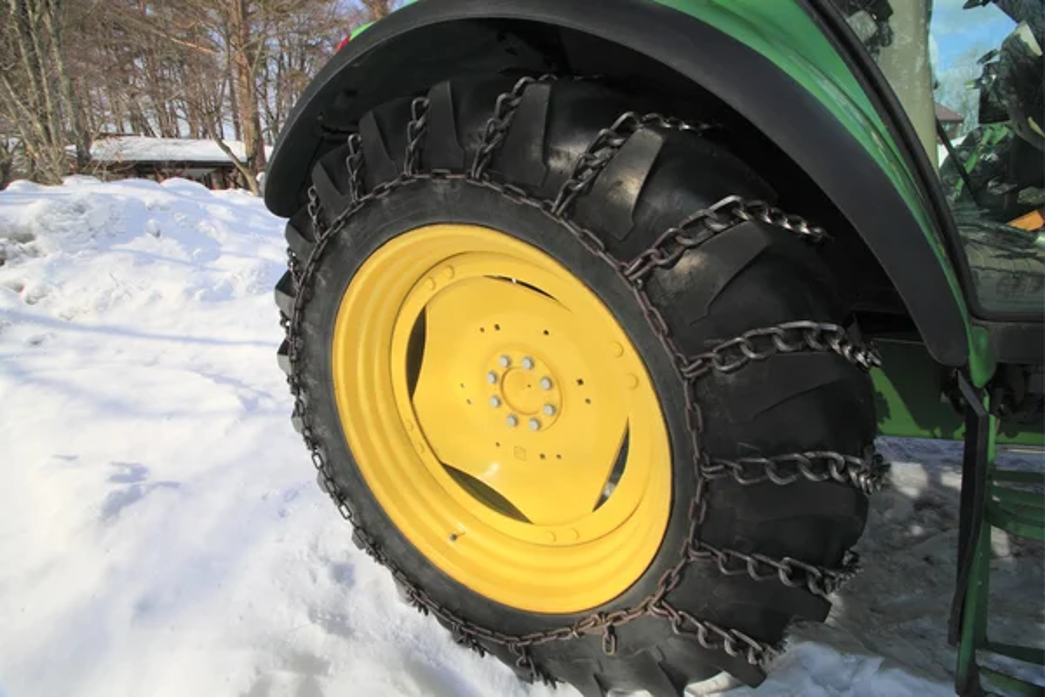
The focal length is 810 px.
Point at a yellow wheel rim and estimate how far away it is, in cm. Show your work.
Location: (500, 417)
Endpoints: (389, 243), (615, 595)
Size in pixels = √((615 - 389)² + (595 - 243)²) = 418 px
True size ≈ 97.0 cm
Depth = focal length · true size / size in pixels = 810 · 97.0 / 418 = 188.0 cm
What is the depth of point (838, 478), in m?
1.399
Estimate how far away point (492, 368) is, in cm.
190.8
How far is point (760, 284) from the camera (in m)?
1.401
